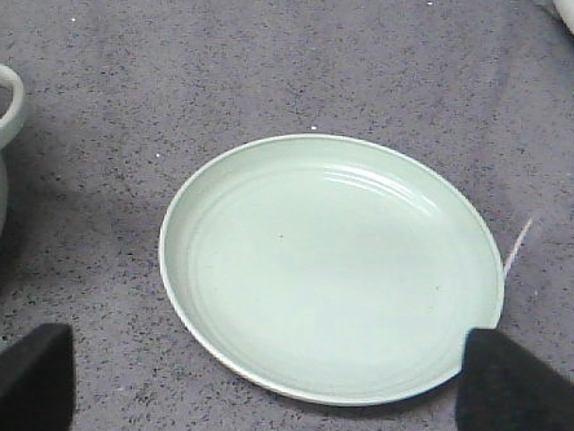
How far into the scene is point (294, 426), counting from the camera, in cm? 32.8 centimetres
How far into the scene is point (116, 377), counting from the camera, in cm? 33.9 centimetres
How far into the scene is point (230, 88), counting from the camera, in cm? 52.4 centimetres
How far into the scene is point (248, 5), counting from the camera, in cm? 61.9 centimetres
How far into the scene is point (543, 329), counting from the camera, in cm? 38.5 centimetres
